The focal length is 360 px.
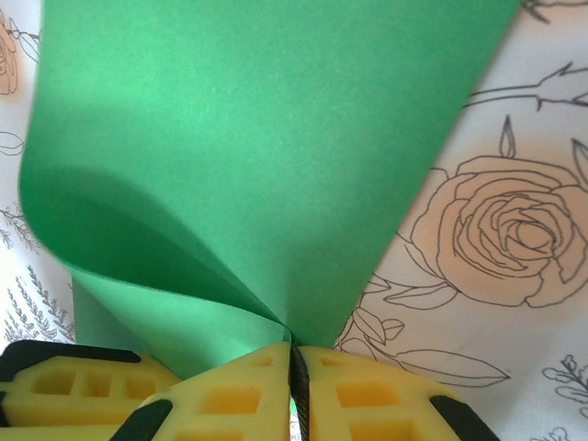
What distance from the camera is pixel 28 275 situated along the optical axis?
0.157 metres

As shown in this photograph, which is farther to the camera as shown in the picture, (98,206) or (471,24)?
(98,206)

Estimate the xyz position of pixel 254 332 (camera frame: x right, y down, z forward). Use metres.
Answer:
(-0.011, 0.030, 0.095)

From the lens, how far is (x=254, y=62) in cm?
6.7

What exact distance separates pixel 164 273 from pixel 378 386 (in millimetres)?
67

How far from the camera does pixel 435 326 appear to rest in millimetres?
69

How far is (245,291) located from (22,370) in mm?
73

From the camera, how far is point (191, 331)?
107mm

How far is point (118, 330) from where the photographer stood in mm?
135

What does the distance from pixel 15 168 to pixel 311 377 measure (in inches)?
5.06

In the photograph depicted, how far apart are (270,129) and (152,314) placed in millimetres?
76

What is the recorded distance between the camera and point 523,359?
0.063m

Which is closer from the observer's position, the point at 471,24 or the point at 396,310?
the point at 471,24

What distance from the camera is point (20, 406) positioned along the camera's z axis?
0.309ft

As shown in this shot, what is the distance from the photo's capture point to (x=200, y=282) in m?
0.099

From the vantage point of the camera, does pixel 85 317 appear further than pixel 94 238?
Yes

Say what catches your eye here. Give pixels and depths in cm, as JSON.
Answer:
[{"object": "sheet", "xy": [257, 138], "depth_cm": 7.3}]

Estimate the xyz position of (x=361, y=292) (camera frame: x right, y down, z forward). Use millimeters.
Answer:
(13, 15, 75)
